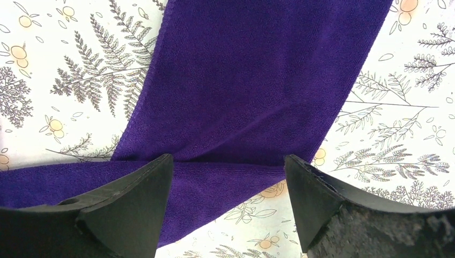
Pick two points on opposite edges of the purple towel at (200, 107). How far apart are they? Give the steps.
Real size ~ 14.1 cm
Edges: (152, 60), (276, 181)
Size in pixels = sqrt((276 - 152)**2 + (181 - 60)**2) = 173 px
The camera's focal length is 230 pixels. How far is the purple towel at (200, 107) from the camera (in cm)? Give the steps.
Depth = focal length * real size / size in pixels = 230 * 14.1 / 173 = 18.7 cm
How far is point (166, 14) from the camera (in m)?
0.167
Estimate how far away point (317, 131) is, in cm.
19.5
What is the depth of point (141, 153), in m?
0.199
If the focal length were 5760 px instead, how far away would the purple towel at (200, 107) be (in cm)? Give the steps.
Depth = focal length * real size / size in pixels = 5760 * 14.1 / 173 = 469.5 cm
